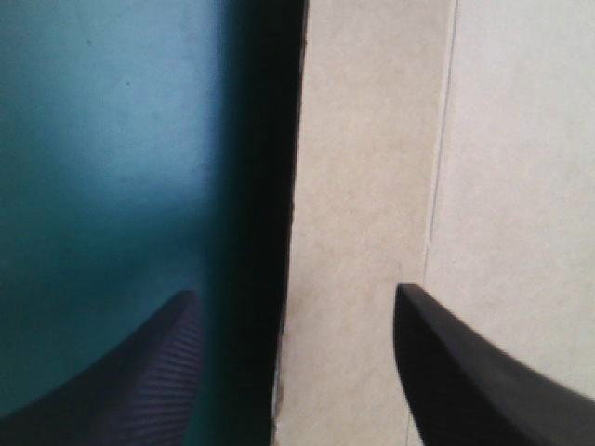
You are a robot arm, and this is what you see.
Pixel (67,70) is how far from the camera (meters)? Leave out the unit. 0.141
Check which of pixel (524,270) and pixel (111,293) is farther from the camera. pixel (524,270)
Nearer to camera: pixel (541,386), or pixel (228,103)? pixel (541,386)
Figure out the depth difference between pixel (539,37) and the closer teal-green cover at (93,139)
Answer in meters. Leave out the unit. 0.087
Please give distance of pixel (198,106) from the teal-green cover at (93,139). Answer in meters. Leave out the unit. 0.036
Depth to pixel (198,106), please. Answer in meters. Leave out the unit. 0.160
